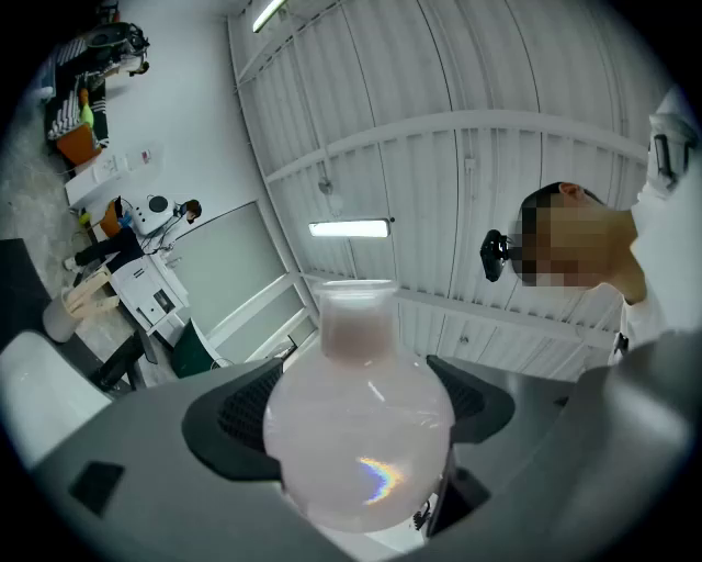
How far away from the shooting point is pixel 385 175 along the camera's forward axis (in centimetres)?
149.0

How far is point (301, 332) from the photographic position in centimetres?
379.4

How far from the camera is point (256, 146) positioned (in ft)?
6.195

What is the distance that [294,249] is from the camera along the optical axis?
2.893 m

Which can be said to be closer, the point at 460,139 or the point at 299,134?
the point at 460,139

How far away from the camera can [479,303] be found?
1.693 metres

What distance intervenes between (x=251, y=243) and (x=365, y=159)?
7.349 ft

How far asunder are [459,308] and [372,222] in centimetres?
139.1

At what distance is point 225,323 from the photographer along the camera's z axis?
7.468 feet

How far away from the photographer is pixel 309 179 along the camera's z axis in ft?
6.600

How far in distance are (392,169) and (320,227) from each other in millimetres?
1044

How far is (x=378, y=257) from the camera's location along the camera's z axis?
2.170 metres

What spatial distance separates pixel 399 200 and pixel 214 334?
3.217 meters

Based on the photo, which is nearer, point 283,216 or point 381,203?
point 381,203

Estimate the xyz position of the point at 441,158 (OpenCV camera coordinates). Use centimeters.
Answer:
(74.7, -103.4, 113.3)

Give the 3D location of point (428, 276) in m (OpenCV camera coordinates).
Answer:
(0.900, -0.040, 1.909)

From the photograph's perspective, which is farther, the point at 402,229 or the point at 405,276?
the point at 405,276
